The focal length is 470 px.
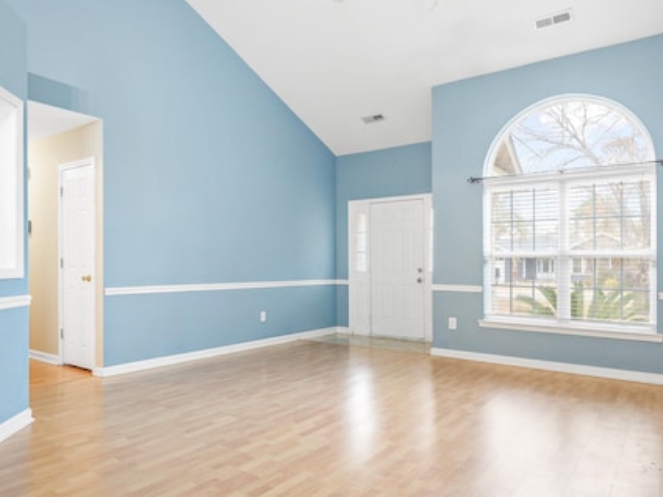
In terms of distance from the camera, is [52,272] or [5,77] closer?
[5,77]

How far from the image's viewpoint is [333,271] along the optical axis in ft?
24.3

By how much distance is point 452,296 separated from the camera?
5268 mm

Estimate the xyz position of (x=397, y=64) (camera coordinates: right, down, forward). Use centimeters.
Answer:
(77, -207, 537)

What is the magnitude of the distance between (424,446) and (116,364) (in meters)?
3.21

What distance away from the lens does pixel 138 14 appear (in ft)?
16.0

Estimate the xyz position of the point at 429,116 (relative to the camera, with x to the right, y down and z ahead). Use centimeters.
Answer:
(127, -170, 608)

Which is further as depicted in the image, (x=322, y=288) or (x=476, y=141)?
(x=322, y=288)

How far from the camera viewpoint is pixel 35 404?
3701mm

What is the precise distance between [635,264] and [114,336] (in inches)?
196

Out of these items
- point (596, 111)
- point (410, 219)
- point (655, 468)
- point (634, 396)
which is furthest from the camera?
point (410, 219)

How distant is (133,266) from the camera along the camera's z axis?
4791 millimetres

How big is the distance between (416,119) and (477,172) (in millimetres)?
1470

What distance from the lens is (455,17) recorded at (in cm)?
452

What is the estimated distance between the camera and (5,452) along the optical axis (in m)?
2.77

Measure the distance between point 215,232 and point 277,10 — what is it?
8.21 feet

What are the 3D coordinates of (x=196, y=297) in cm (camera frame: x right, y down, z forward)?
(-149, 56, 532)

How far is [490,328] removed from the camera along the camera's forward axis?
4.98 metres

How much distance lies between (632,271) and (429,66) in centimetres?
299

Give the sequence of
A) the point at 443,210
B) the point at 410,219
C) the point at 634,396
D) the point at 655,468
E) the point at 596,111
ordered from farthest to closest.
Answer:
1. the point at 410,219
2. the point at 443,210
3. the point at 596,111
4. the point at 634,396
5. the point at 655,468

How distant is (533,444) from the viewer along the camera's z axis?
8.86 ft

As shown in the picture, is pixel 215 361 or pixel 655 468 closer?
pixel 655 468

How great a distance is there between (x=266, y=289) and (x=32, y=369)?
103 inches
